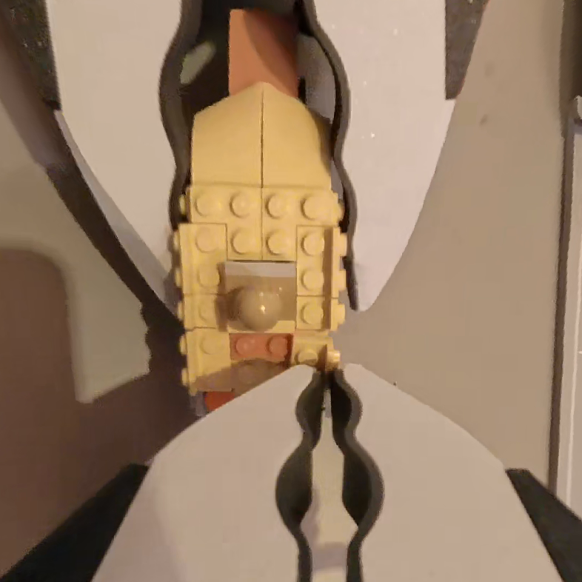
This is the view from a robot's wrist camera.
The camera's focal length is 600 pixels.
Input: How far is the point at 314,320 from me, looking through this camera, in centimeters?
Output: It's 14.5 centimeters away.
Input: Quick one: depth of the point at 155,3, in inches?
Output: The depth is 5.2 inches.
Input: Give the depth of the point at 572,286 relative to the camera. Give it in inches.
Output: It's roughly 9.1 inches from the lens.
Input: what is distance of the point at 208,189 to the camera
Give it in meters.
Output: Roughly 0.143 meters from the viewpoint.
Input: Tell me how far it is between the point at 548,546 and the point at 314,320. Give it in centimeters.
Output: The distance is about 8.1 centimeters.
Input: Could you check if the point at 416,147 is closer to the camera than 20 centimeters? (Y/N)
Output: Y
